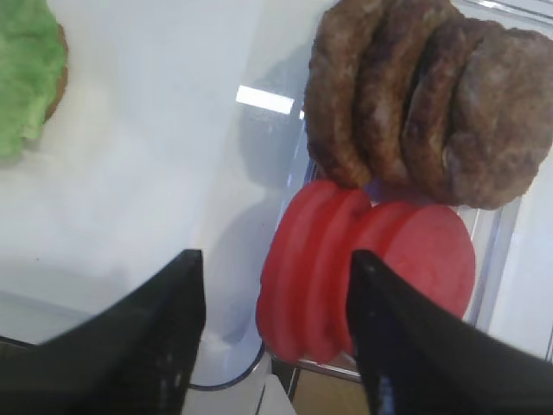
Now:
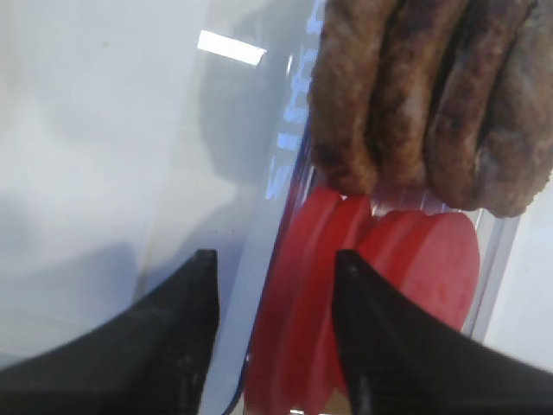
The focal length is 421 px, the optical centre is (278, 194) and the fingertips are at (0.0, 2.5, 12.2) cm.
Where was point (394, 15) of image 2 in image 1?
[365, 52]
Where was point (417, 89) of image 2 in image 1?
[384, 102]
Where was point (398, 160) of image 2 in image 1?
[379, 157]
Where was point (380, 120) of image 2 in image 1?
[361, 126]
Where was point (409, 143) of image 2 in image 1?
[383, 143]
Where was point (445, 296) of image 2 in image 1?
[438, 279]
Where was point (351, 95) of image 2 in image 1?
[330, 104]
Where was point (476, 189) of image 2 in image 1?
[450, 183]
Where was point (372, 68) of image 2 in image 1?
[347, 87]
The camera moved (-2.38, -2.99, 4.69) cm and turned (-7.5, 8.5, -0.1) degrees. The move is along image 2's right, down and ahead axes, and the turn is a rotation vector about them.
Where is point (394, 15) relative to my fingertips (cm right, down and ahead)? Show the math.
Match in image 1: (365, 52)
Lens distortion: small
Without the rotation = (365, 52) rotated by (7.5, -8.5, 0.1) degrees = (305, -9)
Parallax in x = 305 − 394 = -89 px
Pixels from centre = 305 − 278 = 27 px
Depth = (focal length × move right − pixels from centre × move ahead) ÷ parallax = (421 × (-2.38) − 27 × 4.69) ÷ (-89) = (-1001.98 − 126.63) ÷ (-89) = -1128.61 ÷ (-89) = 12.7 cm
Right of the camera = (x − centre x) × depth ÷ focal length = (394 − 278) × 12.7 ÷ 421 = 3.5 cm
Down from the camera = (y − centre y) × depth ÷ focal length = (15 − 194) × 12.7 ÷ 421 = -5.4 cm
Offset = (right, down, depth) − fingertips = (3.5, -5.4, 12.7) − (0.0, 2.5, 12.2) = (3.5, -7.9, 0.5) cm
Between the fingers? no
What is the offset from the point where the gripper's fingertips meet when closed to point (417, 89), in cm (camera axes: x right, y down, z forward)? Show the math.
Match in image 1: (384, 102)
Lens distortion: small
Without the rotation = (384, 102) rotated by (7.5, -8.5, 0.1) degrees = (322, 46)
Parallax in x = 322 − 417 = -95 px
Pixels from centre = 322 − 278 = 44 px
Depth = (focal length × move right − pixels from centre × move ahead) ÷ parallax = (421 × (-2.38) − 44 × 4.69) ÷ (-95) = (-1001.98 − 206.36) ÷ (-95) = -1208.34 ÷ (-95) = 12.7 cm
Right of the camera = (x − centre x) × depth ÷ focal length = (417 − 278) × 12.7 ÷ 421 = 4.2 cm
Down from the camera = (y − centre y) × depth ÷ focal length = (89 − 194) × 12.7 ÷ 421 = -3.2 cm
Offset = (right, down, depth) − fingertips = (4.2, -3.2, 12.7) − (0.0, 2.5, 12.2) = (4.2, -5.7, 0.5) cm
Between the fingers? no
